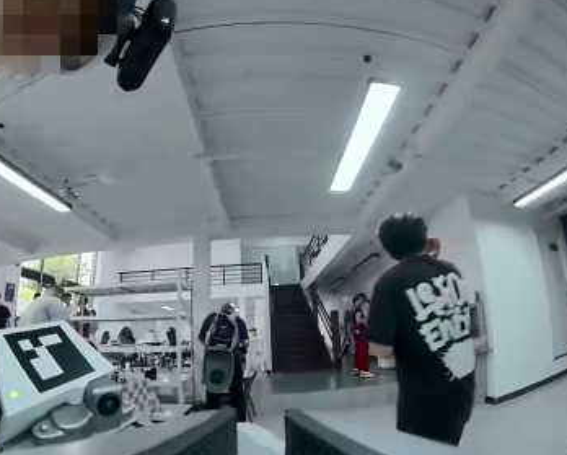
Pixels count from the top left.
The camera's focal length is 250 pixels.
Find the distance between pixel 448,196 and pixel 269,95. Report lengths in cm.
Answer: 289.2 cm
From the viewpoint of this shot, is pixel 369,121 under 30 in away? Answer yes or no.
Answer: no
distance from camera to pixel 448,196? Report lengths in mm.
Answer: 3322 mm
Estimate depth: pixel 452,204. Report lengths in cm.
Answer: 333.6 cm
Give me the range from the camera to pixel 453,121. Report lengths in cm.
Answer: 186.8 cm
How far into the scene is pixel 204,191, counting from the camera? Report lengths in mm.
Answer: 2916 mm
